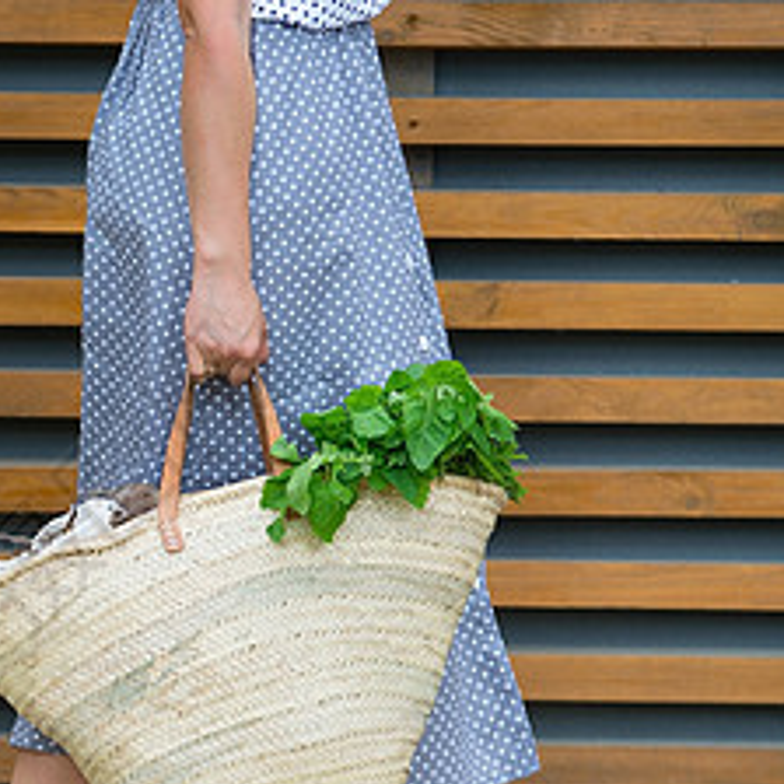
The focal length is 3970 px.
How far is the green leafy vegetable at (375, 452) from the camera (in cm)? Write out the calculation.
Edges: (260, 502), (521, 445)
Physical size ≈ 35.4 cm
Size in the image = √((521 - 260)² + (502 - 445)²) = 267 px
Distance from the camera = focal length × physical size / size in the image = 3970 × 35.4 / 267 = 526.4 cm
